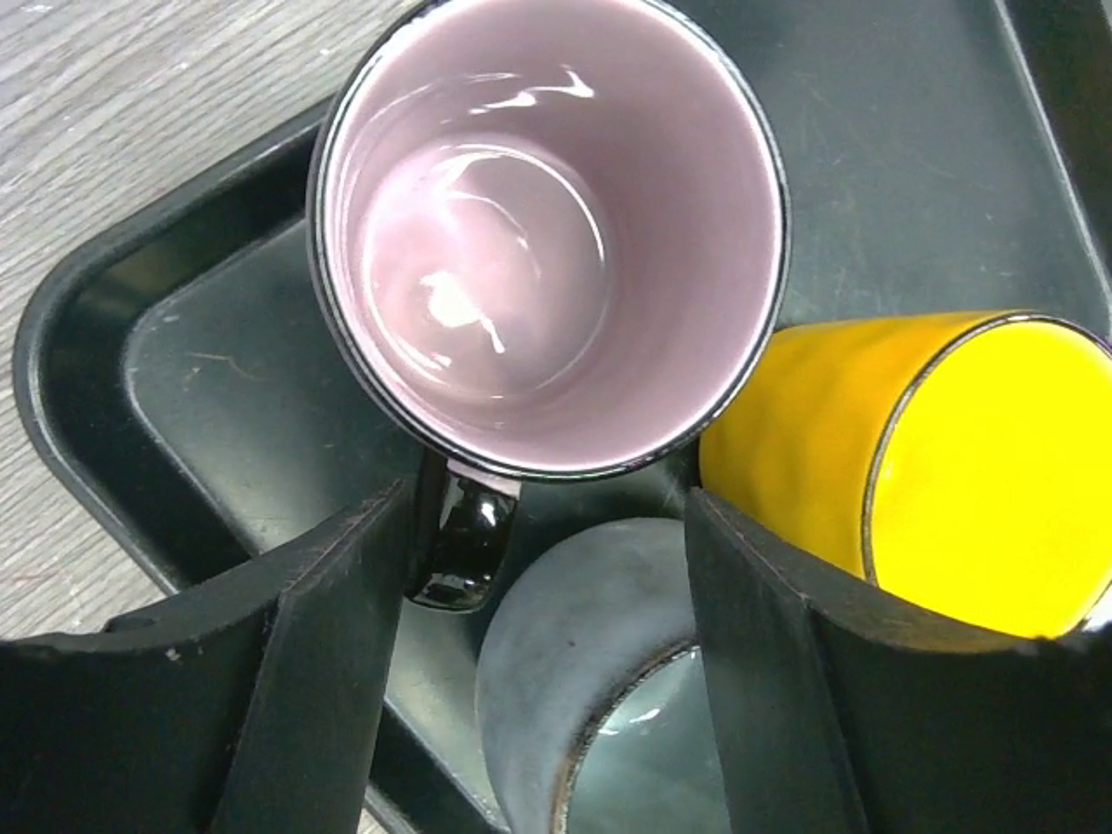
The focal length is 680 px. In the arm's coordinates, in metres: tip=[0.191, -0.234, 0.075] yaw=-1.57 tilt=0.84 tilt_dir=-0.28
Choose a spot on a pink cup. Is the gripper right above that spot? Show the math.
Pink cup: at (549, 198)
Going straight down, the gripper lands at: (490, 458)
Error right in the picture ≈ 0.006 m
Error up in the picture ≈ 0.069 m
Picture right, in the arm's axes = (cos(yaw), sin(yaw)) = (cos(-1.57), sin(-1.57)) = (0.001, -1.000)
Picture up, in the arm's axes = (-sin(yaw), cos(yaw)) = (1.000, 0.001)
Move = error right * picture right + error up * picture up = 0.006 * (0.001, -1.000) + 0.069 * (1.000, 0.001) = (0.069, -0.006) m
Target = tip + move = (0.191, -0.234) + (0.069, -0.006) = (0.260, -0.240) m
Distance to move = sqrt(0.069^2 + (-0.006)^2) = 0.069 m
Lined up (within 0.02 m)? 0.069 >= 0.02, so no
